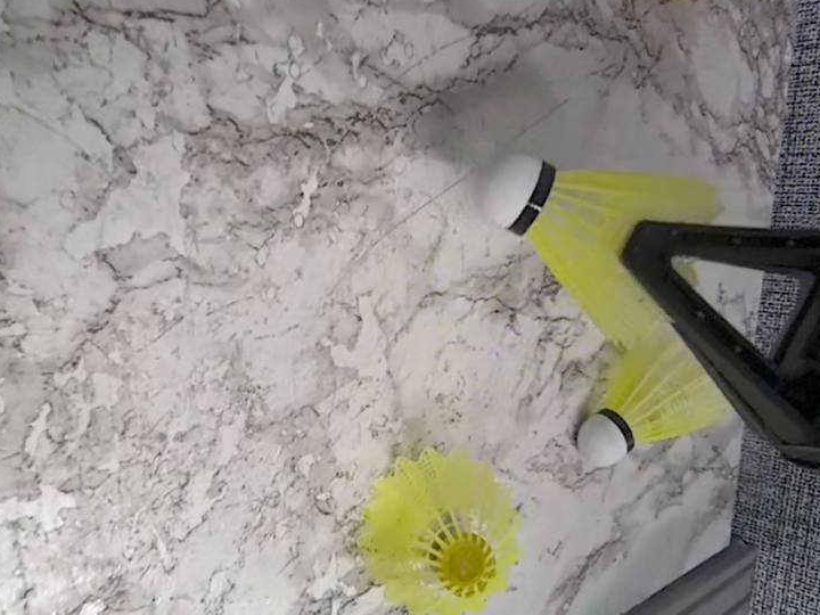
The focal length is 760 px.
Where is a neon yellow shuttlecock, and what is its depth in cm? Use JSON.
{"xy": [442, 523], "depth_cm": 32.4}
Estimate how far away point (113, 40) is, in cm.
21.1
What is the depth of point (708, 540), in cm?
60.2
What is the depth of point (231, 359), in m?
0.254
